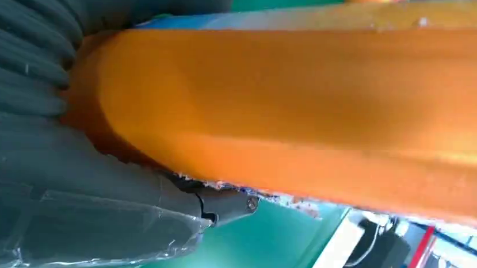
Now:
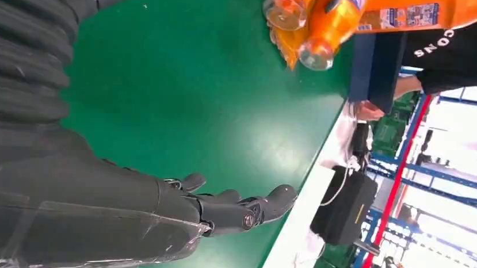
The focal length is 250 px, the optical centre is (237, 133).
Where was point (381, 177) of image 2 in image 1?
[409, 224]
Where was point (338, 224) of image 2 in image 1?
out of view
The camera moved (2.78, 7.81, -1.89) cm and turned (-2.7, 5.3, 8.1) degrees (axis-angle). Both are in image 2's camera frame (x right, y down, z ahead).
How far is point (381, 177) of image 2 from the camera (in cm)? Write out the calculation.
Match in image 1: (409, 224)
Lens distortion: small
Without the rotation = (409, 224) rotated by (2.7, -5.3, -8.1) degrees = (384, 184)
Disparity in y = 184 - 177 = 7 px, too small to triangulate
Depth ≈ 273.8 cm
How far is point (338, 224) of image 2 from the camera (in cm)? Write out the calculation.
Match in image 1: out of view, so can't triangulate
Depth ≈ 84.9 cm
